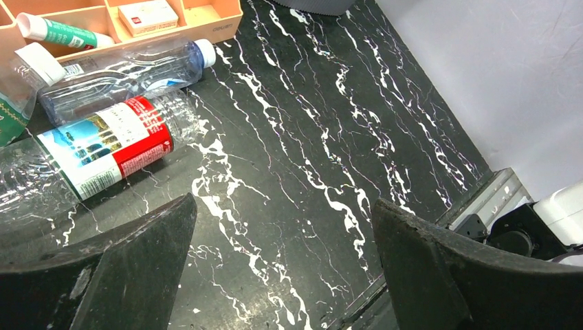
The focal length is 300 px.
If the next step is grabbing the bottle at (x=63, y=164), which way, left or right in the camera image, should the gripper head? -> Left.
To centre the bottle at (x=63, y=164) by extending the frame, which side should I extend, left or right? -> Left.
